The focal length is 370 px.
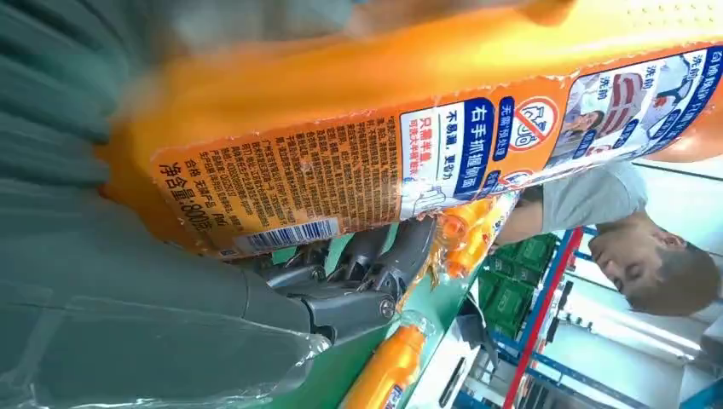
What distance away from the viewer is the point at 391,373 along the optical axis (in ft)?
1.705
